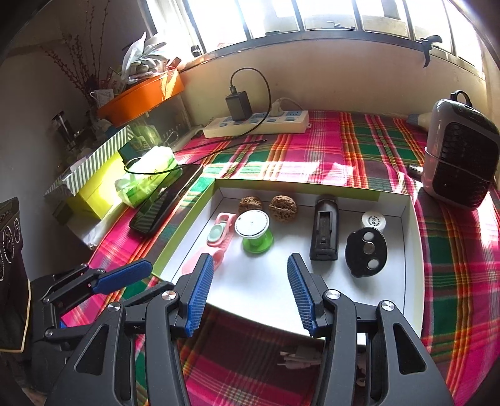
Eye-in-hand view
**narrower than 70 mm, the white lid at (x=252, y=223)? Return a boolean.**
True

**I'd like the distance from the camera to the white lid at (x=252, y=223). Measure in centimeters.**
Approximately 18.3 cm.

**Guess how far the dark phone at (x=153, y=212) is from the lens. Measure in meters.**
The camera is 0.286 m from the dark phone at (x=153, y=212).

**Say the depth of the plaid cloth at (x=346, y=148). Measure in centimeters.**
Roughly 28.4 cm from the viewpoint.

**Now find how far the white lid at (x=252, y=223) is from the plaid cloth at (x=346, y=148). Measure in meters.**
0.224 m

